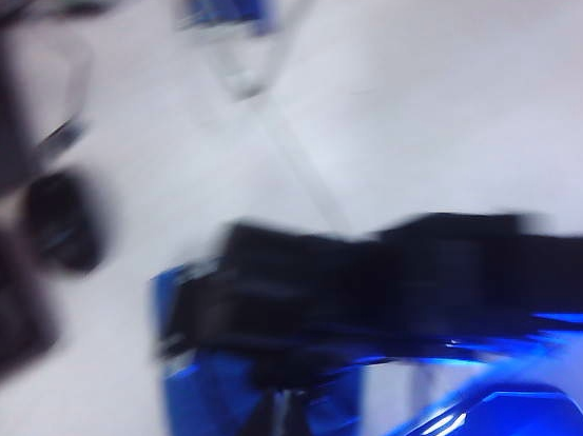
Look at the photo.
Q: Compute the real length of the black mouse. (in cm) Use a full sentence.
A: The object referred to as the black mouse is roughly 10.1 cm long.
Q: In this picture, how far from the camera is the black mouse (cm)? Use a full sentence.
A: The black mouse sits 43.7 cm from the camera.
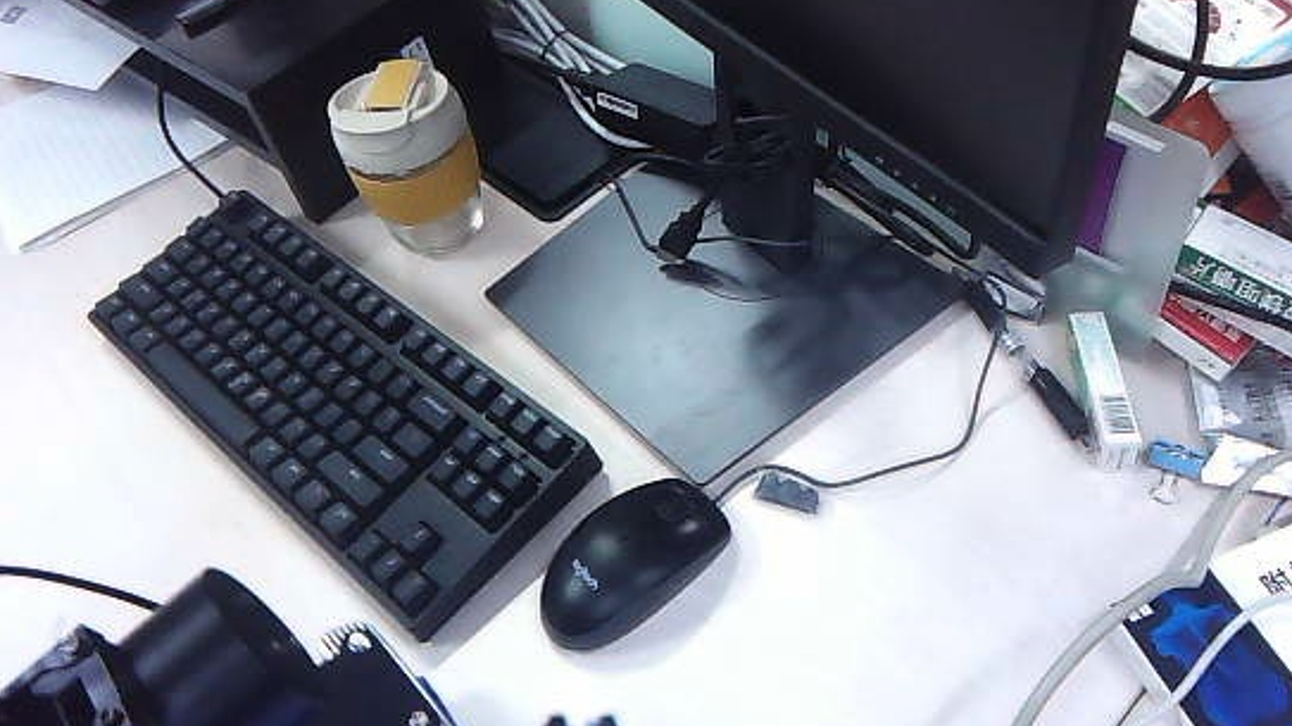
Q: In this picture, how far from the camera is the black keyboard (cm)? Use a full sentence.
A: The black keyboard sits 64.9 cm from the camera.
